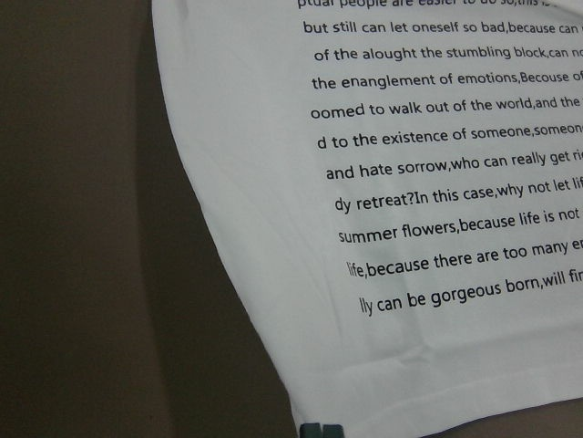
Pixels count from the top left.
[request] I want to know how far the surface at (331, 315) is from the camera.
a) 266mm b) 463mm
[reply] a) 266mm
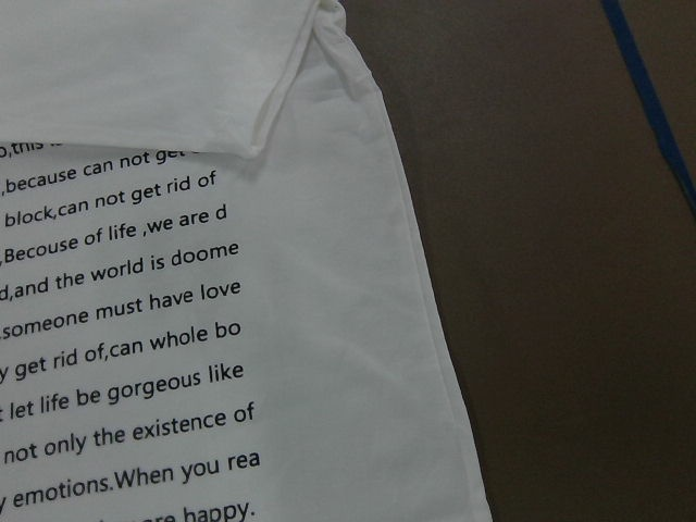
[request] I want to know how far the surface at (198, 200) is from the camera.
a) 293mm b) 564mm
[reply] a) 293mm
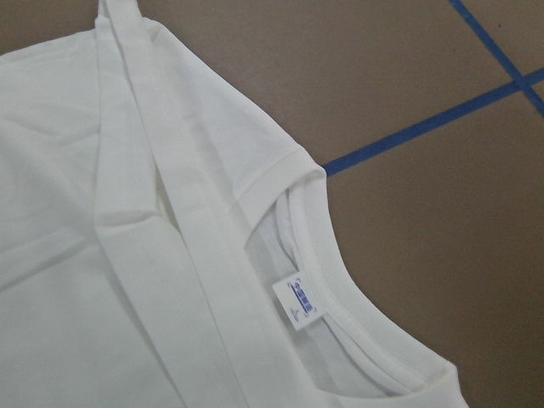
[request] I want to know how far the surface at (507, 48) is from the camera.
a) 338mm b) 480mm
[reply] a) 338mm
